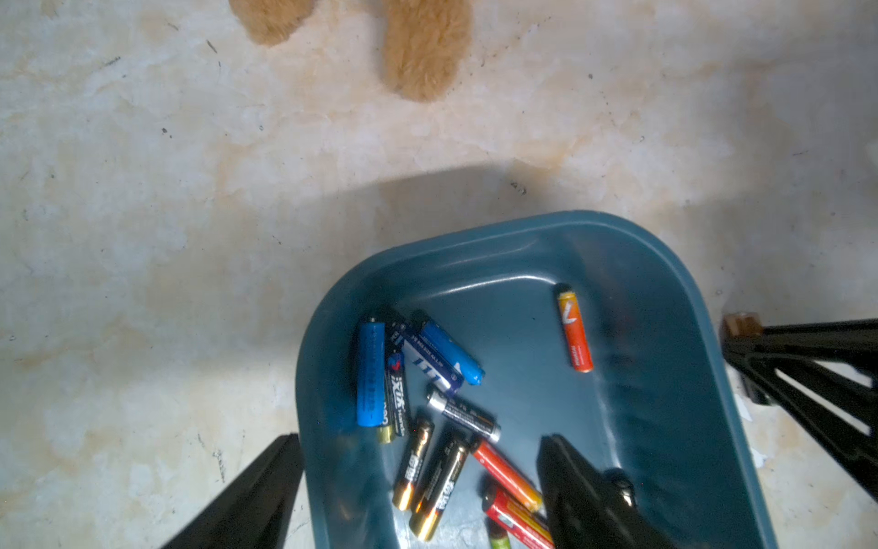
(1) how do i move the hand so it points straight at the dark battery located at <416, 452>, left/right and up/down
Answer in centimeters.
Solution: left by 0.6 centimetres and down by 6.9 centimetres
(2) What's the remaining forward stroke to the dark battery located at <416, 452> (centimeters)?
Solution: 4.7 centimetres
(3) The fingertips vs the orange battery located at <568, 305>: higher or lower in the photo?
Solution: lower
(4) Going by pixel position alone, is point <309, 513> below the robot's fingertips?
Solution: yes
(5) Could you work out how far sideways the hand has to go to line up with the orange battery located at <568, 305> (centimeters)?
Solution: right by 8.2 centimetres
